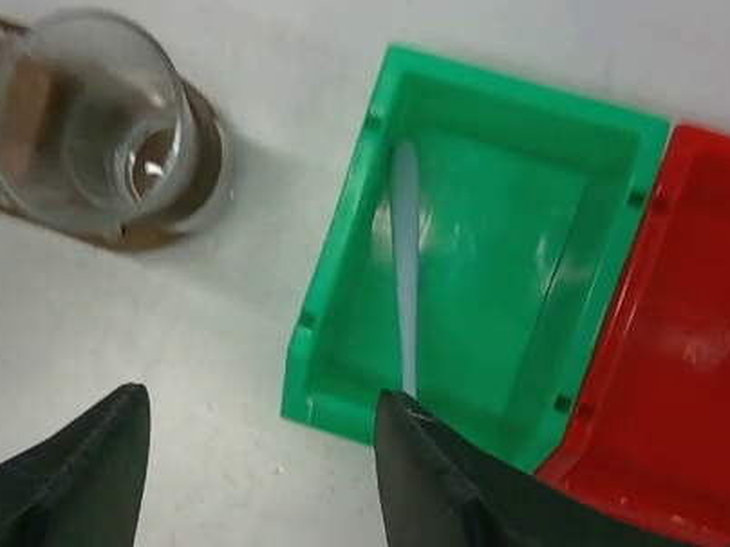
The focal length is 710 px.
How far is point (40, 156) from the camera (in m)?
0.295
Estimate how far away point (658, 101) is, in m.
0.355
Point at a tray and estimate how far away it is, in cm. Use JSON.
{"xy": [539, 172], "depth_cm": 36.3}
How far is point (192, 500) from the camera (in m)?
0.406
